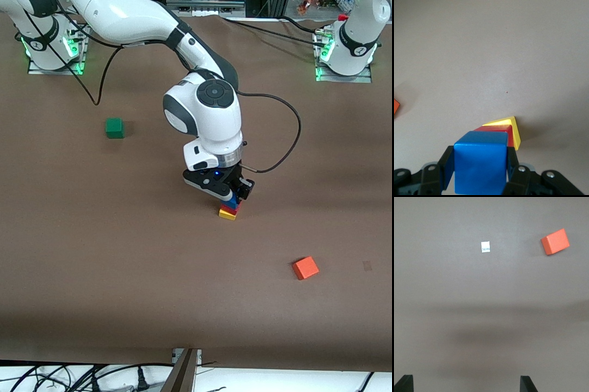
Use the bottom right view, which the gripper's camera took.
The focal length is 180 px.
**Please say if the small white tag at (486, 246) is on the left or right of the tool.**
The lateral correction needed for the small white tag at (486, 246) is to the right.

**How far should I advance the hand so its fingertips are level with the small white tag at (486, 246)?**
Only counting the approach direction, the small white tag at (486, 246) is forward of the fingertip plane by 0.387m.

